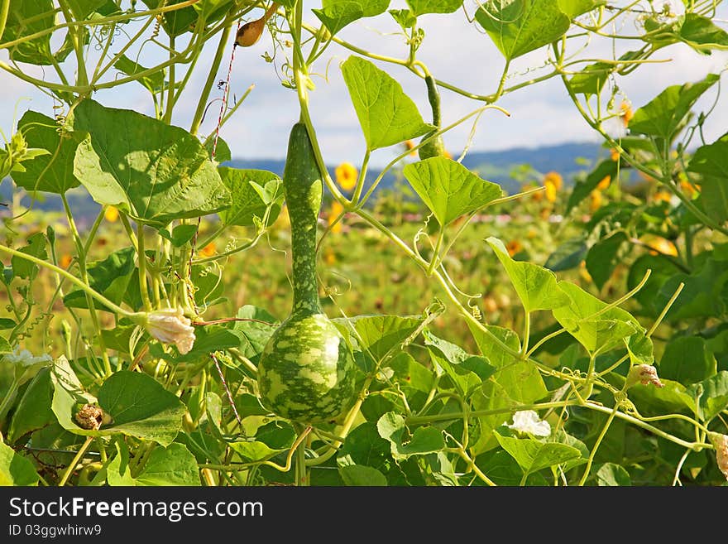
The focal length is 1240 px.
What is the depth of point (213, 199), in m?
1.243
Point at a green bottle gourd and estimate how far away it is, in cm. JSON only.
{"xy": [307, 333], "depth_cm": 125.8}
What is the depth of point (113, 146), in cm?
122.4
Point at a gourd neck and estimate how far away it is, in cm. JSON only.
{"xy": [303, 217], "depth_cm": 127.7}
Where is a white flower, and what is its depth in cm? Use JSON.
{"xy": [171, 328], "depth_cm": 114.6}
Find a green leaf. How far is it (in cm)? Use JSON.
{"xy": [145, 166], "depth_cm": 123.6}
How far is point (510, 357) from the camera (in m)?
1.451
